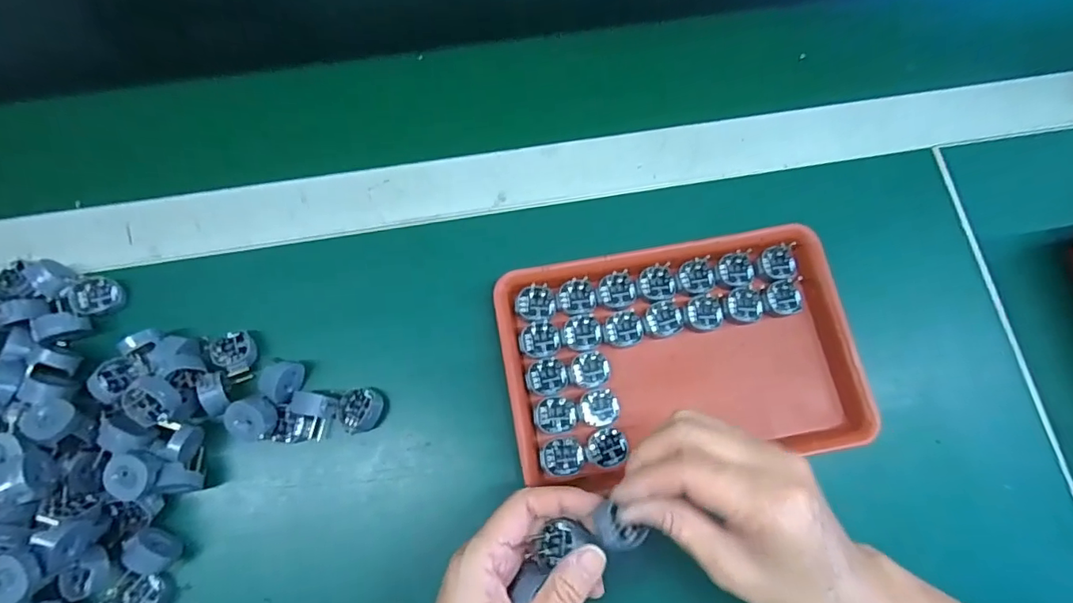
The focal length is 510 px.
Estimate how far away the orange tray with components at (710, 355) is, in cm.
35.8
